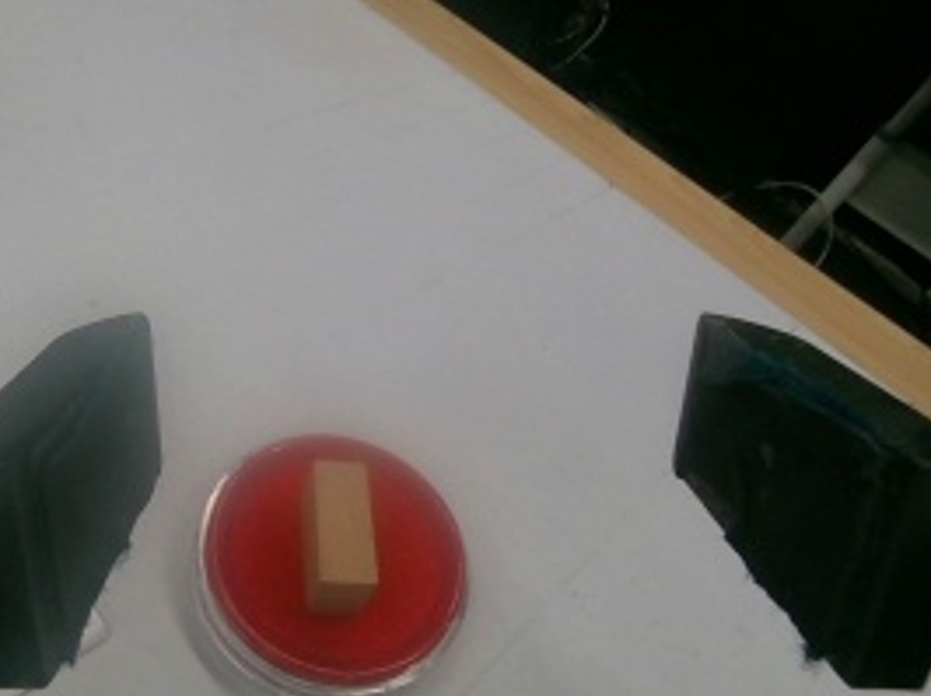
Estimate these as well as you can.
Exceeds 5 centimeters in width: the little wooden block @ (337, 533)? no
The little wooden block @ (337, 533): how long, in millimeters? approx. 40 millimeters
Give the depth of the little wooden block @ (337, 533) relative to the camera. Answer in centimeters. approx. 19.4 centimeters
